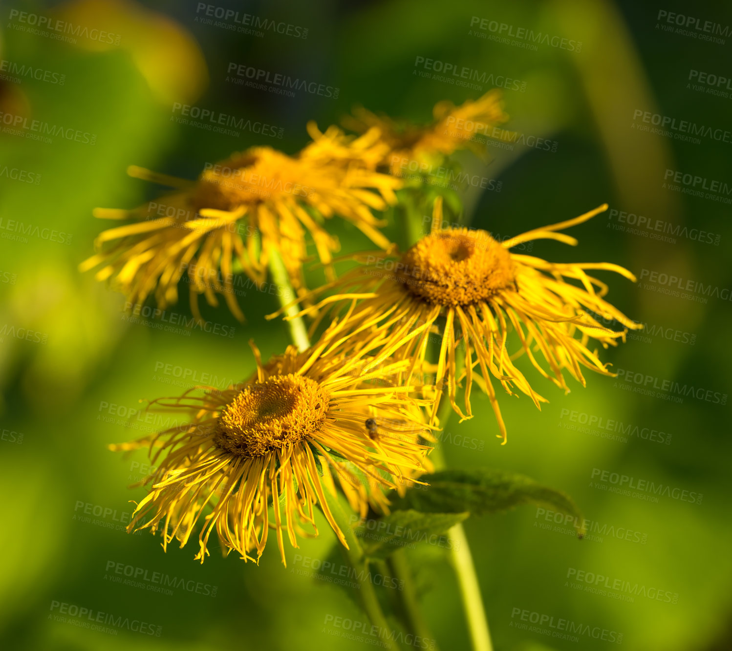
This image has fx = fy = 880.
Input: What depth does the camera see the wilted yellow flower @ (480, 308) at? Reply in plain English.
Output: 20.1 cm.
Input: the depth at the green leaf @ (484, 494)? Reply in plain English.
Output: 18.8 cm.
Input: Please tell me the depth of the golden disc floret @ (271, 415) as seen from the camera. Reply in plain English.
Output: The depth is 18.2 cm.
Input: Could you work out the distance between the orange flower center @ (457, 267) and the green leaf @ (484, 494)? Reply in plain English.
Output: Estimated: 5.1 cm.
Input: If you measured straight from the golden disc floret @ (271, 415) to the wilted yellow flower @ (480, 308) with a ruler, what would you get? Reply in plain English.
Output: Roughly 5.5 cm in a straight line.
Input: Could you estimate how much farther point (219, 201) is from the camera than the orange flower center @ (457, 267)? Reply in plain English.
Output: Point (219, 201) sits 5.1 cm further back.
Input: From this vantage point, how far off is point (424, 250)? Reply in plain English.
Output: 20.3 cm.
